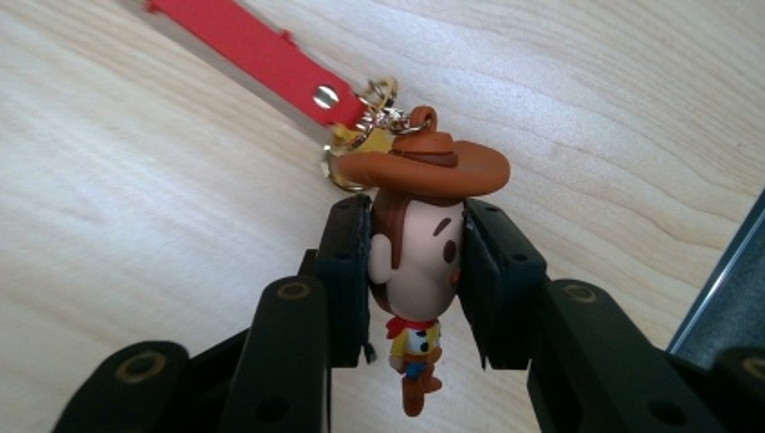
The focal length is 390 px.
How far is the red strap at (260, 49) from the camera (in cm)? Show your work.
Real size ≈ 1.6 cm
Opposite edges: (247, 70), (273, 32)
Size in pixels = √((273 - 247)² + (70 - 32)²) = 46 px
Distance = focal length · real size / size in pixels = 390 · 1.6 / 46 = 13.6 cm
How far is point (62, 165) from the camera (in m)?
0.139
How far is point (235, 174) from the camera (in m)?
0.145
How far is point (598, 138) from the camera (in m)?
0.156
